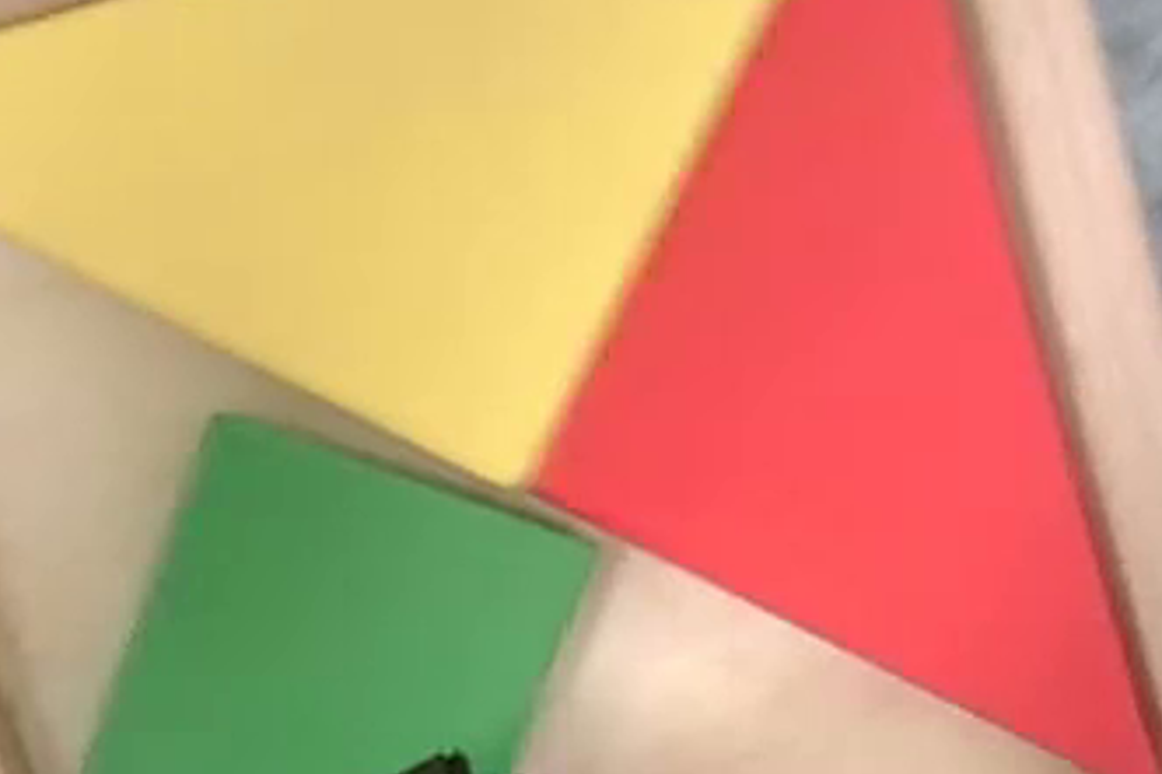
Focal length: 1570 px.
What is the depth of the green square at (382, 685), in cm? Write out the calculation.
True size: about 3.4 cm
Edge pixels: (149, 602), (522, 735)
Size in pixels = sqrt((522 - 149)^2 + (735 - 602)^2) = 396 px
Distance from the camera = focal length * true size / size in pixels = 1570 * 3.4 / 396 = 13.5 cm
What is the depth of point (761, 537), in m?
0.144
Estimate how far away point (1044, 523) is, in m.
0.149
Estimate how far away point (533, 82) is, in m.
0.137
